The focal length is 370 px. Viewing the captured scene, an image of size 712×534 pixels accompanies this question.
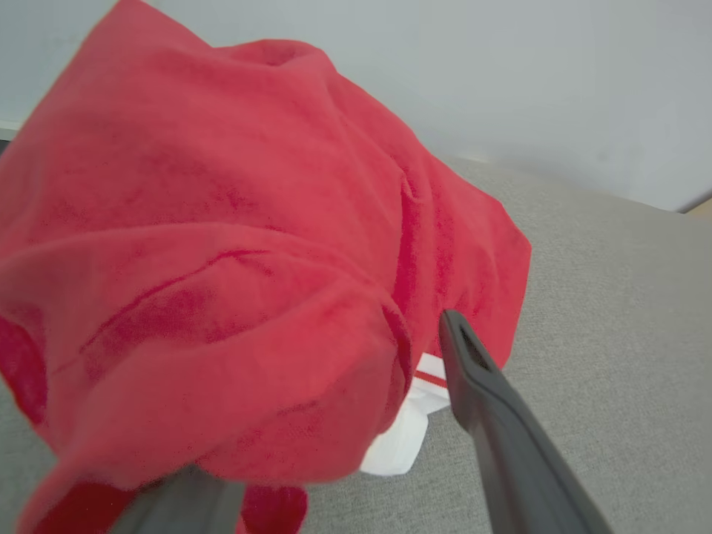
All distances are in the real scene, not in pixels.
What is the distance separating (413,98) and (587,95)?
265 millimetres

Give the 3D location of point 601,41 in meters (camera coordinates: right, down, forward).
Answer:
(0.321, -0.296, 0.472)

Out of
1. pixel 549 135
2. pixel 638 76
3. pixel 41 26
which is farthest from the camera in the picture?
pixel 549 135

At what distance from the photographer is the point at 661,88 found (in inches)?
21.10

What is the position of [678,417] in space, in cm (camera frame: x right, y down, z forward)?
(23.3, 10.7, 23.7)

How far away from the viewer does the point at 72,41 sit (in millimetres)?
414

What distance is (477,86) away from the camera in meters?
0.519

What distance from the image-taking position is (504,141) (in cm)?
60.8

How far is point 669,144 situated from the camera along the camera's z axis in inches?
25.16

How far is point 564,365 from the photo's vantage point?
0.756 ft

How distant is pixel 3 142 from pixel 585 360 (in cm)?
71.3

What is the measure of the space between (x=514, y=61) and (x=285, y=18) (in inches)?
11.61

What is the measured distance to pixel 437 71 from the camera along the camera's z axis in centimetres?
49.5

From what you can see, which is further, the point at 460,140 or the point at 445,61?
the point at 460,140

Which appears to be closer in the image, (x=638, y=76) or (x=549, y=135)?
(x=638, y=76)

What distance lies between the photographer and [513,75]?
1.666ft

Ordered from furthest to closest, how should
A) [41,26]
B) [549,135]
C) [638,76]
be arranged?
[549,135]
[638,76]
[41,26]

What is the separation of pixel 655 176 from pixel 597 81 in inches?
11.90

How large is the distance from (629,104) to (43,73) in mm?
807

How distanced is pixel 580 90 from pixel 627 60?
0.216 ft

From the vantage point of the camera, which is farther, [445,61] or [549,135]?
[549,135]

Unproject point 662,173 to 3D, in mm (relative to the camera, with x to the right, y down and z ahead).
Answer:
(600, -184, 686)

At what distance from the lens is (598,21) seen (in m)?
0.448
